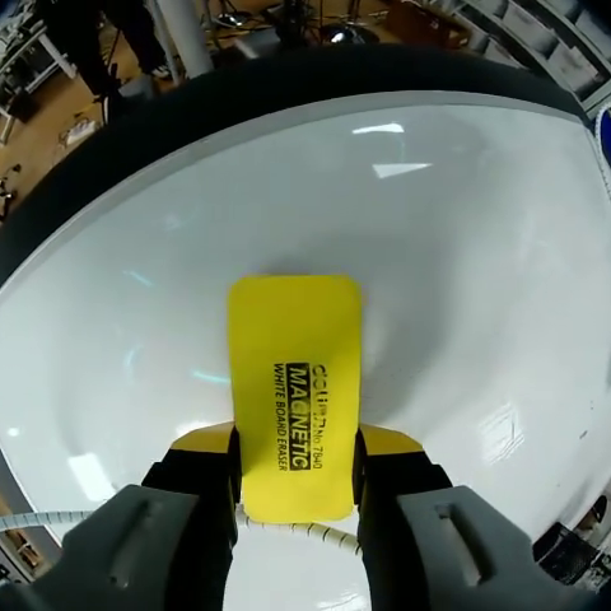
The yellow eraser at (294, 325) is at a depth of 3.6 in.
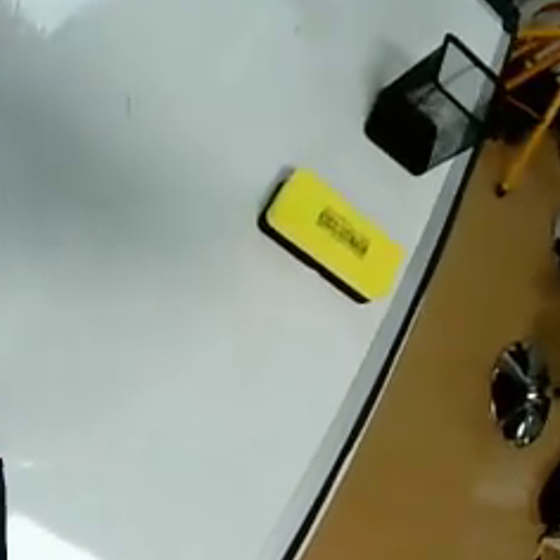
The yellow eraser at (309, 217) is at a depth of 14.0 in.
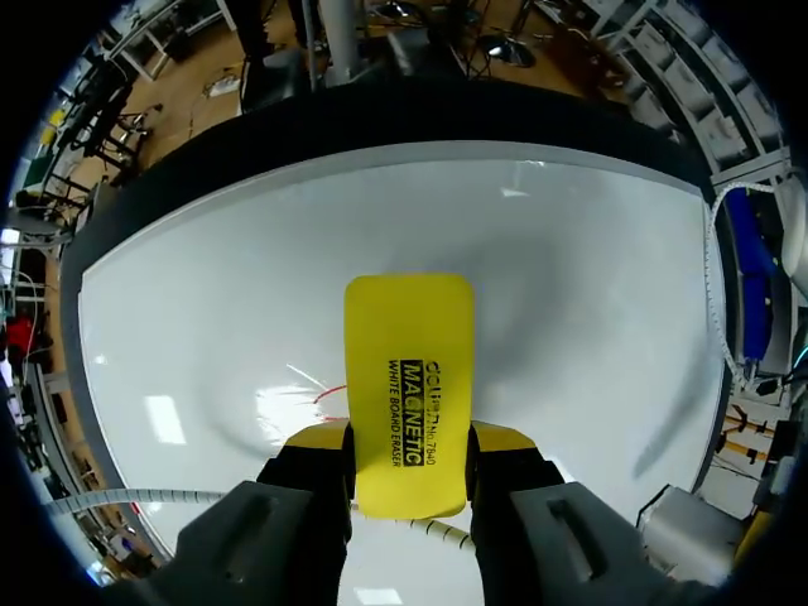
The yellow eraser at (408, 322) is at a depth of 3.6 in.
